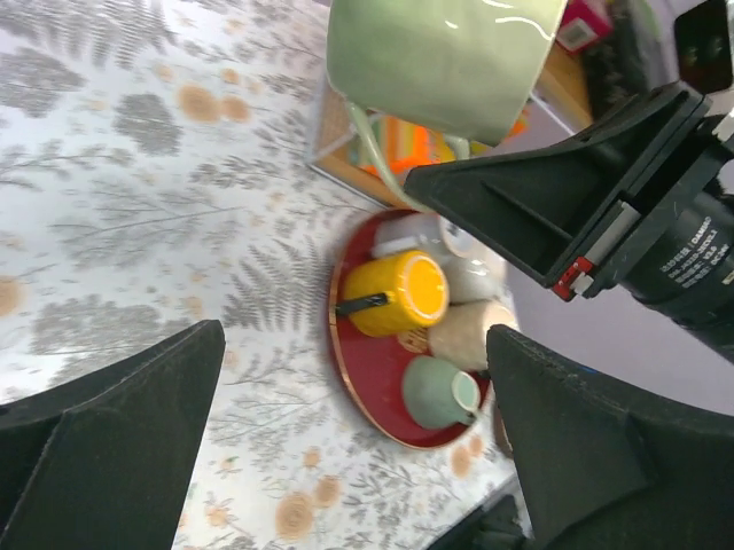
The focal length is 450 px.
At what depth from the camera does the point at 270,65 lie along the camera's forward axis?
518mm

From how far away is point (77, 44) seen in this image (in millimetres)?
381

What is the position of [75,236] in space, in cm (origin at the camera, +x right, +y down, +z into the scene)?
(-22.2, -3.3, 35.0)

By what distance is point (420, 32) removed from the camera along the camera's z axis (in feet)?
0.58

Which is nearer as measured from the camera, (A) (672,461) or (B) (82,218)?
(A) (672,461)

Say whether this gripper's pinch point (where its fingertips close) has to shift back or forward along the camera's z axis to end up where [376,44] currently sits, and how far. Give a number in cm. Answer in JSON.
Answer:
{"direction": "forward", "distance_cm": 3.4}

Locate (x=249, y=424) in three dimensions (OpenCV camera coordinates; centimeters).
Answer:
(-10.0, 13.4, 41.3)

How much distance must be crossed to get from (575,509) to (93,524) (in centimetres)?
9.2

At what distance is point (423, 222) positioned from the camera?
1.726 ft

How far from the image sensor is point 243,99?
0.48 meters

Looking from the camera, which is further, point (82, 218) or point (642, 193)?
point (82, 218)

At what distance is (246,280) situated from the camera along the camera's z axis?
1.448ft

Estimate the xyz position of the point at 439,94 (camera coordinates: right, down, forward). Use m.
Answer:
(0.035, -0.080, 0.193)

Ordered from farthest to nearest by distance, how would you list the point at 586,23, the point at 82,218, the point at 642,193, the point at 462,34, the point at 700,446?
the point at 586,23
the point at 82,218
the point at 642,193
the point at 462,34
the point at 700,446

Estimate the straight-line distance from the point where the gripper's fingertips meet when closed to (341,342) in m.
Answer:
0.35

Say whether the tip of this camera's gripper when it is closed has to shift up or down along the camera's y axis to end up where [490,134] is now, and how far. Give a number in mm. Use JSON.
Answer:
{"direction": "up", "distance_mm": 84}

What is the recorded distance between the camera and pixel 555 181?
206 millimetres

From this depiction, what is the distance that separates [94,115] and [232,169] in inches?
5.01

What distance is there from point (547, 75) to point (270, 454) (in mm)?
431

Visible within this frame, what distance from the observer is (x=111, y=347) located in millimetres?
352

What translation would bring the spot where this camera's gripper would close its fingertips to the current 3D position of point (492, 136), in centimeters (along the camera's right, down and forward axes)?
(6.3, -8.3, 5.5)

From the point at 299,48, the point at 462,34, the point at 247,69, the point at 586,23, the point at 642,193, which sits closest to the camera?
the point at 462,34

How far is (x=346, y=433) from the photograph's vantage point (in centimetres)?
48.3

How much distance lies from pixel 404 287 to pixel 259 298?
14.5cm

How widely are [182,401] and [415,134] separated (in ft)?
1.58

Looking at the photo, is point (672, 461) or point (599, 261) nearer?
point (672, 461)
